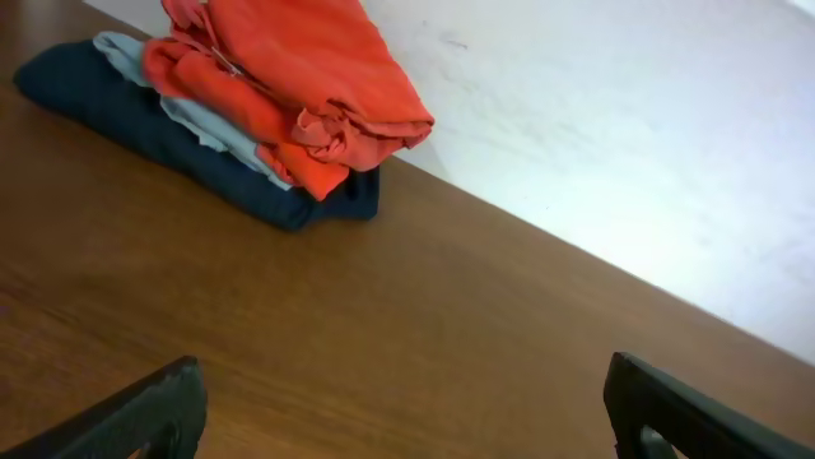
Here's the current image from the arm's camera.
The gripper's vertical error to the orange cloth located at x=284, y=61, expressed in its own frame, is 50 mm up.
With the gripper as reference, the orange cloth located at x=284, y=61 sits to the left.
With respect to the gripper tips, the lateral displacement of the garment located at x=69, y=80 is 279 mm left.
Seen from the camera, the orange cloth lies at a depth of 307 mm.
